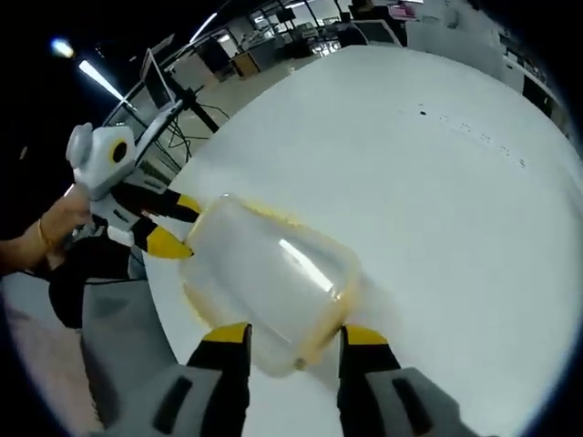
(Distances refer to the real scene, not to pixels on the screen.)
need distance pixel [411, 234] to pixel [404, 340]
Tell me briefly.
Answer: approx 10.8 centimeters
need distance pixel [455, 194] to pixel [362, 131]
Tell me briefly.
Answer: approx 17.2 centimeters
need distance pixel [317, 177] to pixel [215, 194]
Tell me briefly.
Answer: approx 19.7 centimeters
